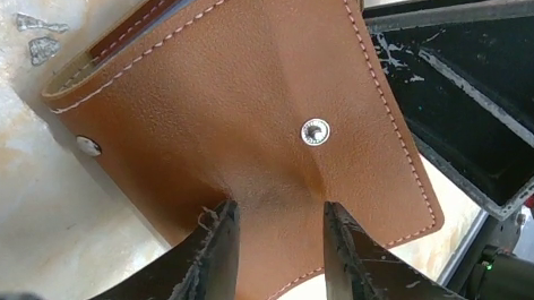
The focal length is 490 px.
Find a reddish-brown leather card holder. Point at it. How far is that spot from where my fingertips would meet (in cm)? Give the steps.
Where the fingertips would meet: pixel (278, 214), depth: about 14.9 cm
Reddish-brown leather card holder: pixel (225, 100), depth: about 12.8 cm
Forward = object depth - fingertip depth = 12.8 - 14.9 = -2.1 cm
Right of the fingertips: about -1.4 cm
Down from the fingertips: about -3.2 cm
Distance = sqrt(forward^2 + right^2 + down^2) = sqrt((-2.1)^2 + (-1.4)^2 + (-3.2)^2) = 4.1 cm
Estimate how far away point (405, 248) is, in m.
0.298
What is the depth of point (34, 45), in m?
0.113
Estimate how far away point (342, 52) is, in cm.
13.0
